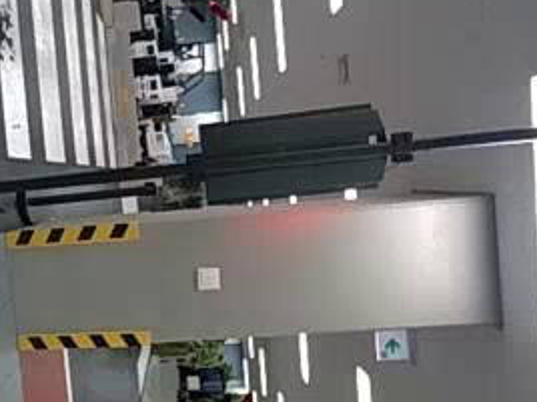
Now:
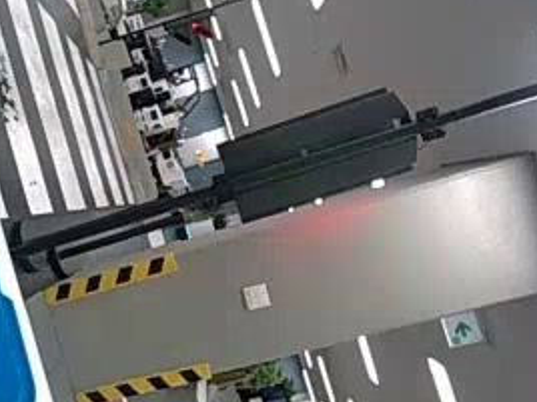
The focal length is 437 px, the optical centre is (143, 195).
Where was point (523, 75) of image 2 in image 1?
[501, 117]
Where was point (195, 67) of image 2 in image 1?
[205, 45]
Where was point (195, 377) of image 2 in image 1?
[134, 342]
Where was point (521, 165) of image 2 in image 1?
[481, 204]
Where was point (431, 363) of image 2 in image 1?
[359, 371]
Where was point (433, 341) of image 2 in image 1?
[364, 351]
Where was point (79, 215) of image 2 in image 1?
[56, 167]
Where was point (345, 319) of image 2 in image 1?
[289, 315]
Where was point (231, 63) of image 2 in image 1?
[241, 49]
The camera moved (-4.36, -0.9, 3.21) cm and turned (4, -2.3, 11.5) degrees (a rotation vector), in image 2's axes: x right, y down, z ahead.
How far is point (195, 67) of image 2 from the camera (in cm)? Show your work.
Match in image 1: (205, 45)
Lens distortion: small
Corrected for the turn = (205, 45) rotated by (-4, 2.3, -11.5) degrees = (194, 67)
Shift in x = 194 - 195 = -1 px, too small to triangulate
Estimated depth ≈ 917.0 cm
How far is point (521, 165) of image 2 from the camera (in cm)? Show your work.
Match in image 1: (481, 204)
Lens distortion: too large to triangulate
Estimated depth ≈ 218.7 cm
